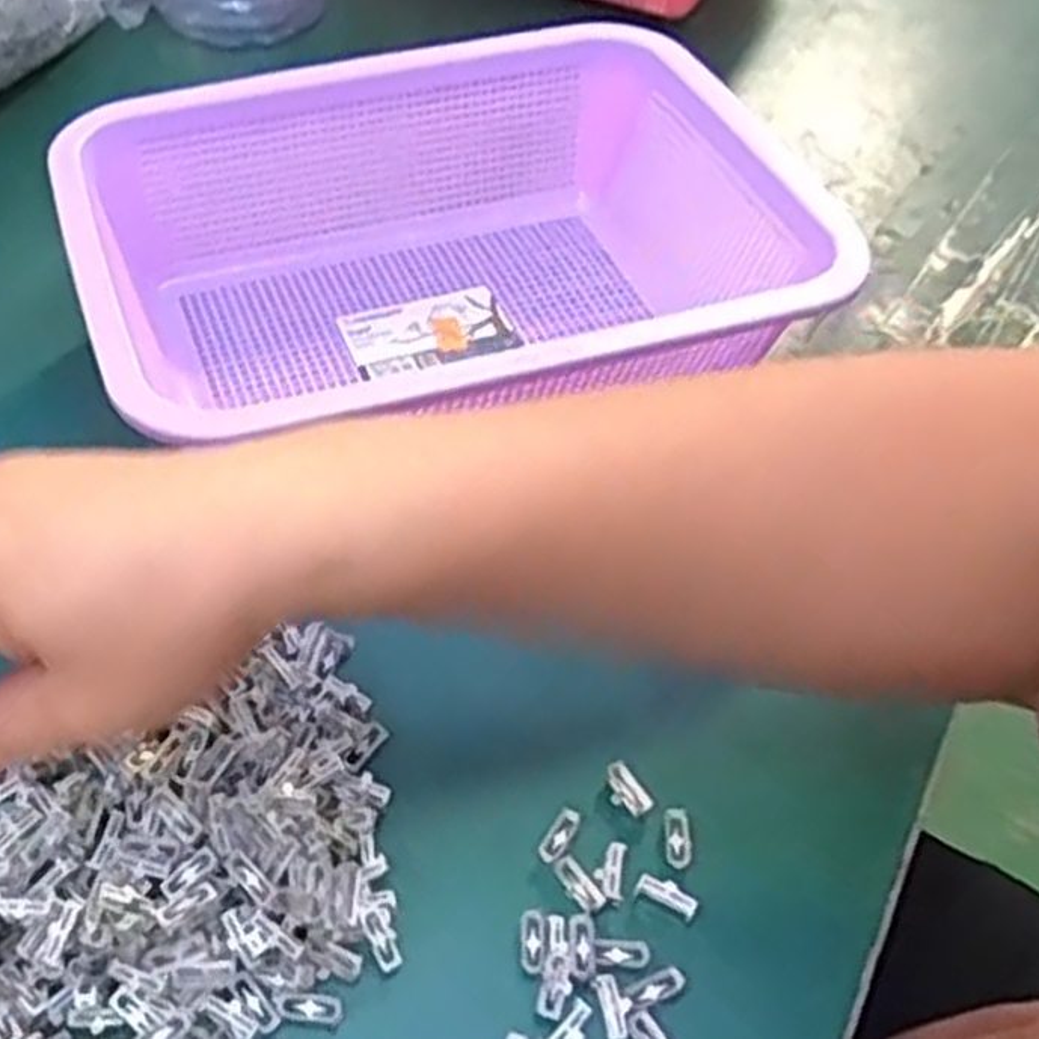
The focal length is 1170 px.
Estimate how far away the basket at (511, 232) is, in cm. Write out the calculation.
Endpoints: (83, 325), (842, 203)
Physical size ~ 29.8 cm
Size in pixels = sqrt((842 - 83)**2 + (325 - 203)**2) = 769 px
Depth = focal length * physical size / size in pixels = 1170 * 29.8 / 769 = 45.3 cm
